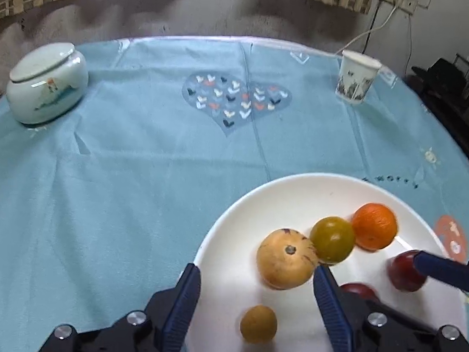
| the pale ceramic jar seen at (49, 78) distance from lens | 9 inches |
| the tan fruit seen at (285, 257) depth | 7 inches |
